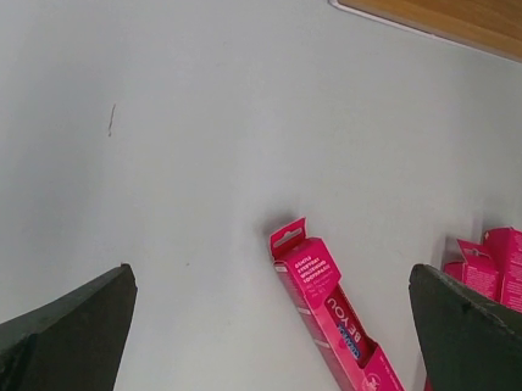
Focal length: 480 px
What forward advance puts the fingertips level with the pink carton located at (360, 366)?
Options: 1.9 inches | 2.6 inches
2.6 inches
Looking at the image, is the pink carton located at (360, 366) situated on the gripper's left or right?
Options: right | left
right
